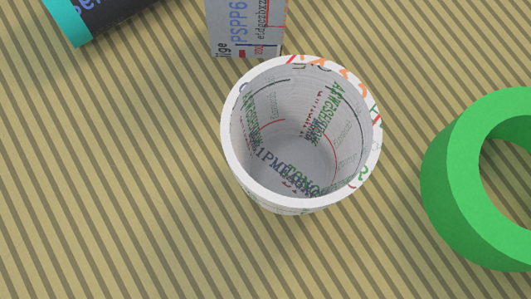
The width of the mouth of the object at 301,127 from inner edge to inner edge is 7.5cm.
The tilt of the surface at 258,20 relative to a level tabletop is 90 deg.
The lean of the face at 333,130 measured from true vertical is 8 deg.
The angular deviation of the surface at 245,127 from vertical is 7 deg.
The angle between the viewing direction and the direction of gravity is 17 deg.
